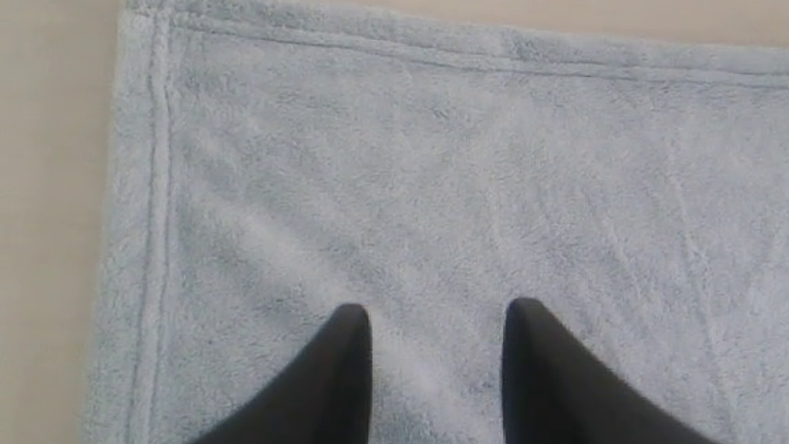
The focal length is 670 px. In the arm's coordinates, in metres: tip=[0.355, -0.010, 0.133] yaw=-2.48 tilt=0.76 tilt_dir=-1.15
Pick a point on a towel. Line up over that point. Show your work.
Towel: pixel (551, 178)
Spot straight below the gripper: (353, 427)
Error right in the picture ≈ 0.087 m
Error up in the picture ≈ 0.111 m
Picture right, in the arm's axes = (cos(yaw), sin(yaw)) = (cos(-2.48), sin(-2.48)) = (-0.789, -0.614)
Picture up, in the arm's axes = (-sin(yaw), cos(yaw)) = (0.614, -0.789)
Move = error right · picture right + error up · picture up = 0.087 · (-0.789, -0.614) + 0.111 · (0.614, -0.789) = (0.000, -0.141) m
Target = tip + move = (0.355, -0.010) + (0.000, -0.141) = (0.355, -0.151) m
Distance to move = √(0.000² + (-0.141)²) = 0.141 m
Lined up before the move (within 0.02 m)? 0.141 ≥ 0.02, so no
